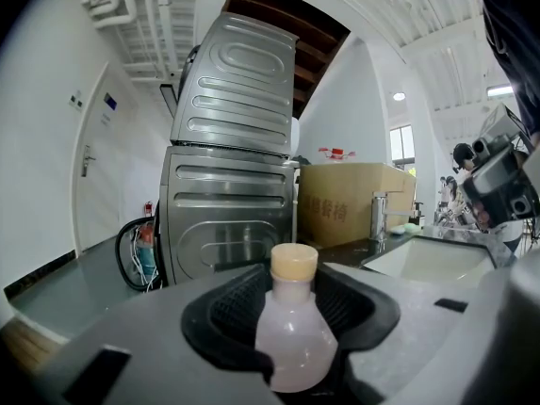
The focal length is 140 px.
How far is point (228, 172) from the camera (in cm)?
49.1
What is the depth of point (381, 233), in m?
0.438
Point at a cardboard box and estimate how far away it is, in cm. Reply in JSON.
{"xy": [335, 193], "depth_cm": 67.2}
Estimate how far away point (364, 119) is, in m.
1.117
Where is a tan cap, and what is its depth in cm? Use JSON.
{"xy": [294, 260], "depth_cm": 8.5}
